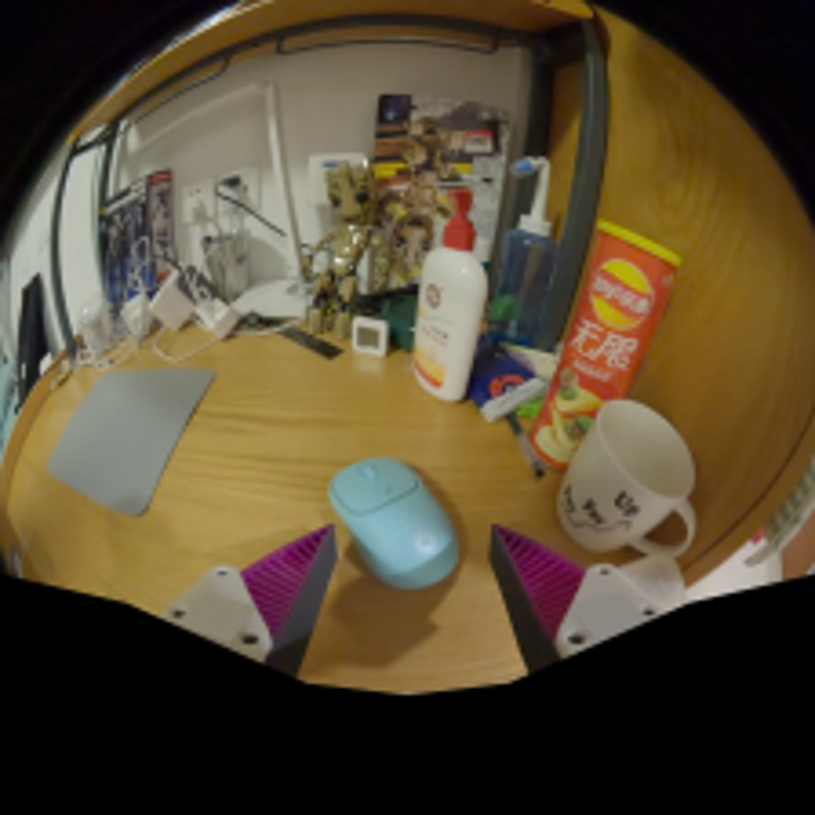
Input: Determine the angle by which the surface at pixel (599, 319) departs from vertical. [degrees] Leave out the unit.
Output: 0
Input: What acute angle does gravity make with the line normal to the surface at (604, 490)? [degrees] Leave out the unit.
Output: 89
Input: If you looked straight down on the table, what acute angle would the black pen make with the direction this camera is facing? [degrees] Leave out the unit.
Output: 15
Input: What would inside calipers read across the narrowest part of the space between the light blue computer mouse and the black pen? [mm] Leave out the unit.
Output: 107
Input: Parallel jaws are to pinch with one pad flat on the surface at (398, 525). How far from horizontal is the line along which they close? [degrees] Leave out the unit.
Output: 83
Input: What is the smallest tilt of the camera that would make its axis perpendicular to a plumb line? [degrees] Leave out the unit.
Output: 41
